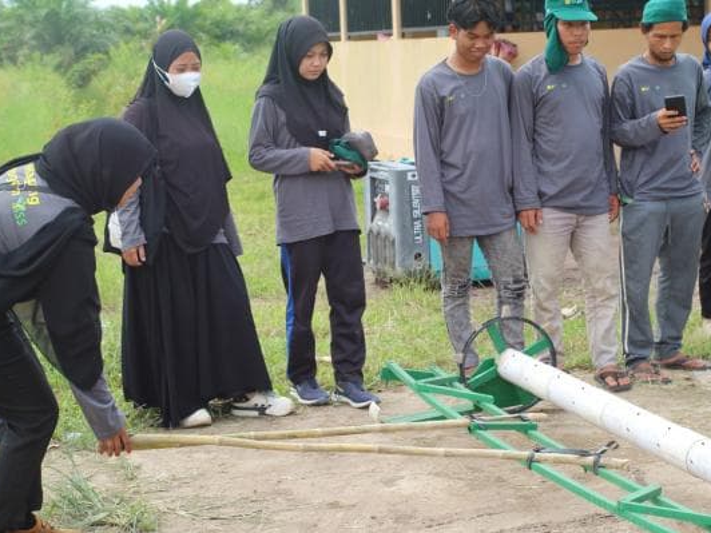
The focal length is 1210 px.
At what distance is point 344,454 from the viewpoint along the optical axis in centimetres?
530

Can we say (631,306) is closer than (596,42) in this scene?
Yes

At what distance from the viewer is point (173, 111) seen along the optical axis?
5.57 metres

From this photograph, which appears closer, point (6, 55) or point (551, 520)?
point (551, 520)

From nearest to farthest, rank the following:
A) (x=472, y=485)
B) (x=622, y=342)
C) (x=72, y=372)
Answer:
(x=72, y=372), (x=472, y=485), (x=622, y=342)

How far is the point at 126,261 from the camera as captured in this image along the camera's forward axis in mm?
5526

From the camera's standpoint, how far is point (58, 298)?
386cm

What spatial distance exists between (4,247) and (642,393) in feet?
11.3

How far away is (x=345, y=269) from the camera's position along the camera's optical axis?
583 centimetres

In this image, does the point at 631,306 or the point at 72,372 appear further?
the point at 631,306

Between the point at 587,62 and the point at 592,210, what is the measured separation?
72cm

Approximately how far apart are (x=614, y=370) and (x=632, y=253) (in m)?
0.60

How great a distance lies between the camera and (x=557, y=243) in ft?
19.3

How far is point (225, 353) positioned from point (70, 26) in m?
22.3

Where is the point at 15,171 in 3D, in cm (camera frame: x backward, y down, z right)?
(-404, -32, -114)

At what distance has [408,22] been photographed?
12.5 meters

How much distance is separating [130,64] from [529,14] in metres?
13.5

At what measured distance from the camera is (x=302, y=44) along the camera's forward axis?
556cm

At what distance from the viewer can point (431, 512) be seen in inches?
180

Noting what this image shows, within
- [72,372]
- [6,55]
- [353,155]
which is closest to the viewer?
[72,372]

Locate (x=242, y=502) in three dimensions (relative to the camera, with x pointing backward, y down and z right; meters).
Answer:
(-4.75, 0.93, -0.44)

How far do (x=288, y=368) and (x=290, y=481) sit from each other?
1.14m

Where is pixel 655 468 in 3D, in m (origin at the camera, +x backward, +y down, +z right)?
(-5.00, 0.83, 1.24)
